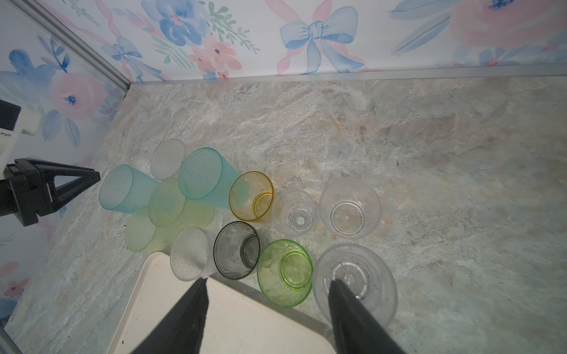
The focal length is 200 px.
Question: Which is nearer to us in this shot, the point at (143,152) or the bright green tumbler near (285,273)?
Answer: That would be the bright green tumbler near (285,273).

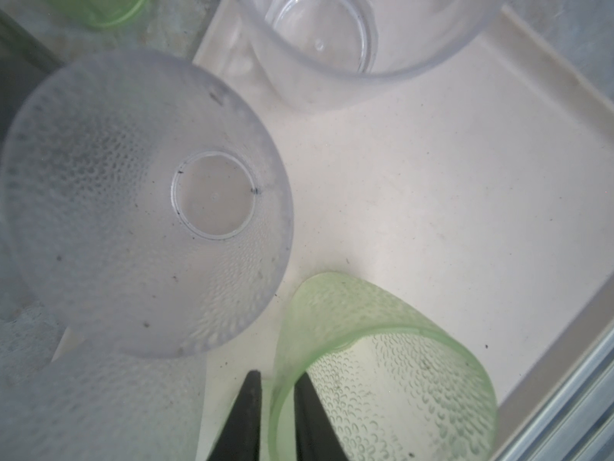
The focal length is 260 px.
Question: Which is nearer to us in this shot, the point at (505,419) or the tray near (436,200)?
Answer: That would be the tray near (436,200).

